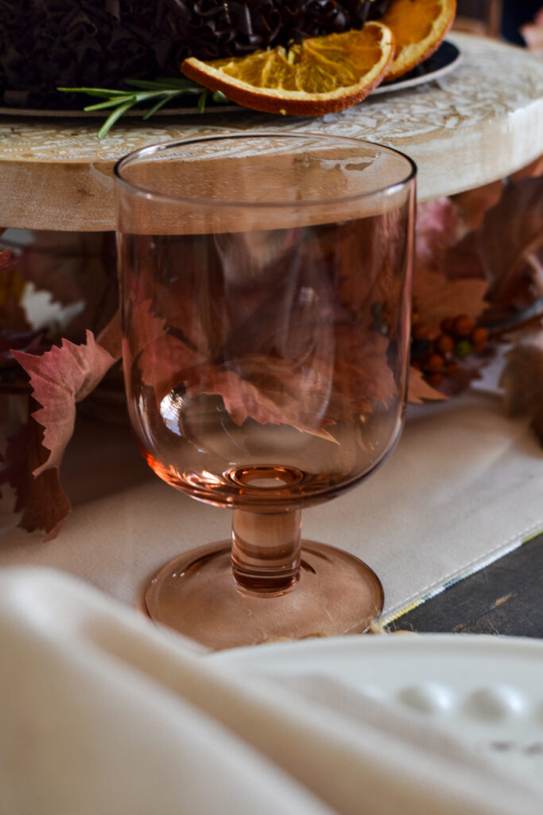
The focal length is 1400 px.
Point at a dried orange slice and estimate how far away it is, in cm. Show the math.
Location: (303, 72)
Edge pixels: (182, 72), (391, 60)
Apparent span = √((391 - 182)² + (72 - 60)²) = 209 px
Real span ≈ 6.8 cm
Distance = focal length · real span / apparent span = 1400 · 6.8 / 209 = 45.6 cm
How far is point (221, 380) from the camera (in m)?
0.384
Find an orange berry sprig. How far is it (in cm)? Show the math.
Location: (444, 345)
Edge pixels: (411, 363), (482, 327)
Apparent span = √((482 - 411)² + (363 - 327)²) = 80 px
Real span ≈ 3.0 cm
Distance = focal length · real span / apparent span = 1400 · 3.0 / 80 = 52.5 cm
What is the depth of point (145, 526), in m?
0.463
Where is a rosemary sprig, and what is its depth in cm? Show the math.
Location: (145, 97)
Edge pixels: (57, 89), (223, 94)
Apparent span = √((223 - 57)² + (94 - 89)²) = 166 px
Real span ≈ 5.4 cm
Distance = focal length · real span / apparent span = 1400 · 5.4 / 166 = 45.5 cm
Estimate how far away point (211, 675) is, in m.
0.272
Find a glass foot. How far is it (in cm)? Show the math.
Location: (264, 617)
Edge pixels: (145, 601), (382, 596)
Apparent span = √((382 - 145)² + (601 - 596)²) = 237 px
Real span ≈ 7.2 cm
Distance = focal length · real span / apparent span = 1400 · 7.2 / 237 = 42.5 cm
